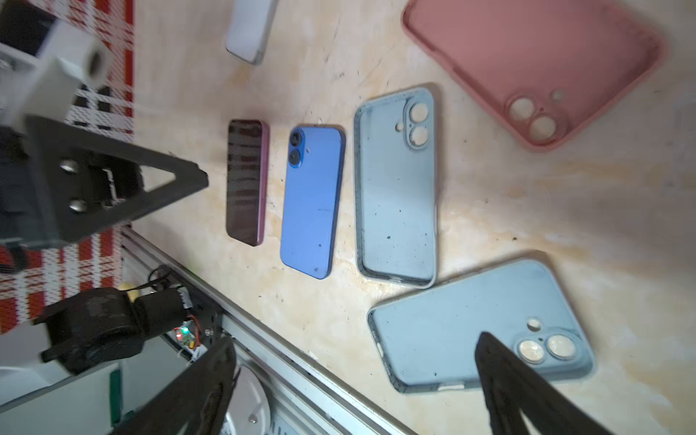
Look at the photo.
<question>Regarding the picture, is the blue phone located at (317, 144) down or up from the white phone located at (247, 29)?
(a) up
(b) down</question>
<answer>(b)</answer>
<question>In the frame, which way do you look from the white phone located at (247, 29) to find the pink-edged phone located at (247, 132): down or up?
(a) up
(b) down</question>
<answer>(b)</answer>
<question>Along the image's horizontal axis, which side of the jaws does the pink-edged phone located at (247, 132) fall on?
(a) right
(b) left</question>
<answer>(b)</answer>
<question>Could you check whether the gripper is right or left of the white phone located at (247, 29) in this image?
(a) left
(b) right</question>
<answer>(b)</answer>
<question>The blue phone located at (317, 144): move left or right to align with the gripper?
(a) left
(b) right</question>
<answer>(b)</answer>
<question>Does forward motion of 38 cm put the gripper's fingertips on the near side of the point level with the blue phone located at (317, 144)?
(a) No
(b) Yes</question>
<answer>(a)</answer>
